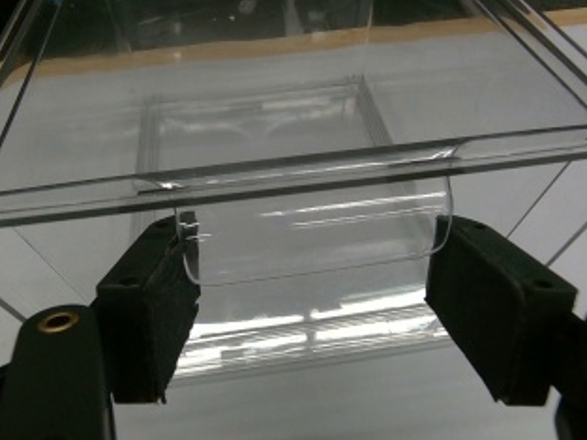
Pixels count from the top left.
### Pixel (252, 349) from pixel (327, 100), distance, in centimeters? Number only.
17.3

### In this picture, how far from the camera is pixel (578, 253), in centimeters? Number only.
21.3

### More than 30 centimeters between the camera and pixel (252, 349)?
no

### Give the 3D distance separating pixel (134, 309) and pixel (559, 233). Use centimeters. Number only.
11.3

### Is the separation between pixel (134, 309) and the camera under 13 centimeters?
yes

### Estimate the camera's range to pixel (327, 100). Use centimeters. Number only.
27.5

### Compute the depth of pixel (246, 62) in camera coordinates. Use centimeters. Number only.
28.5

